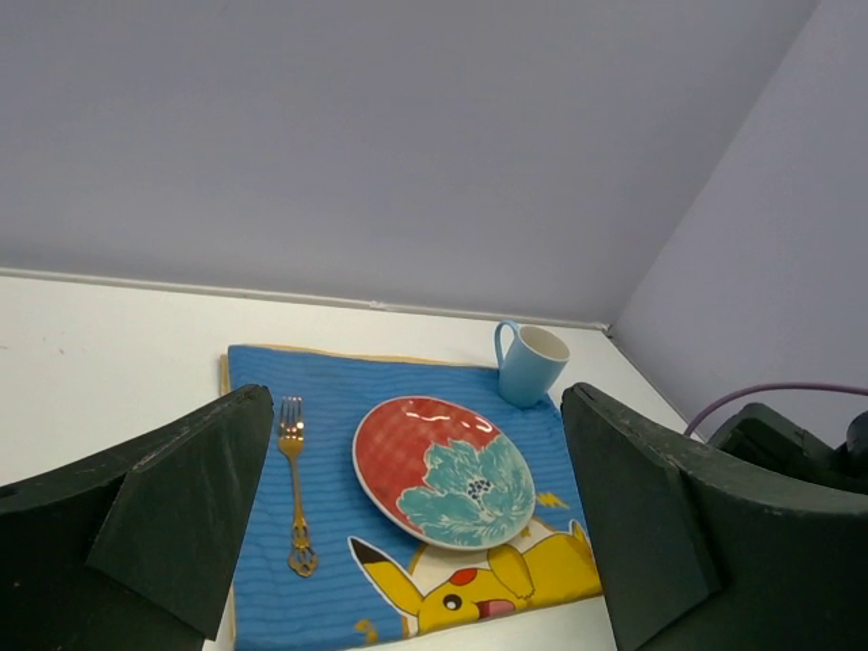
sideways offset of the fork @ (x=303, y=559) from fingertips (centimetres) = 11.3 left
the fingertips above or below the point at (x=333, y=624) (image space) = above
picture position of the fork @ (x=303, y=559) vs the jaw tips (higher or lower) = lower
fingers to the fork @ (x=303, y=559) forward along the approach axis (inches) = 2.3
